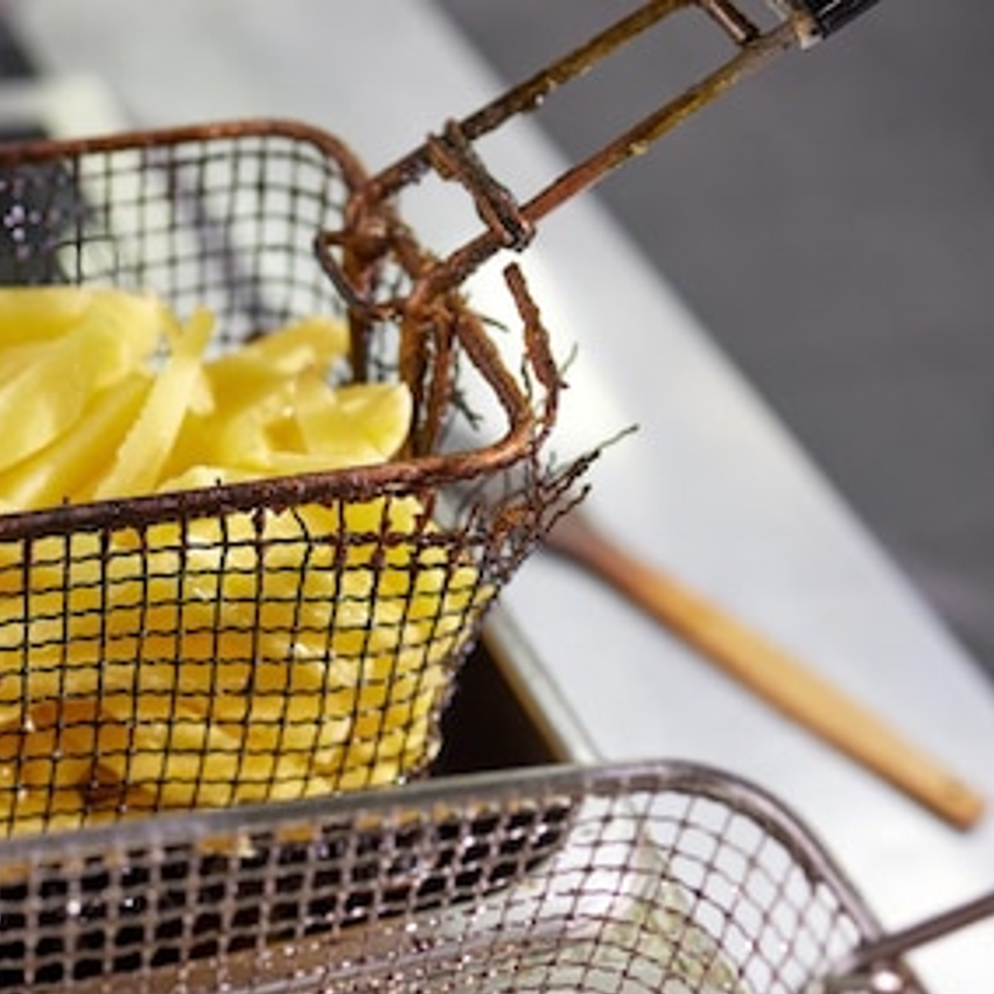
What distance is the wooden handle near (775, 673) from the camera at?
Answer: around 83.5 cm
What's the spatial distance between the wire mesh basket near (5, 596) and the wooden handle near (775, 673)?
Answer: around 31.0 cm
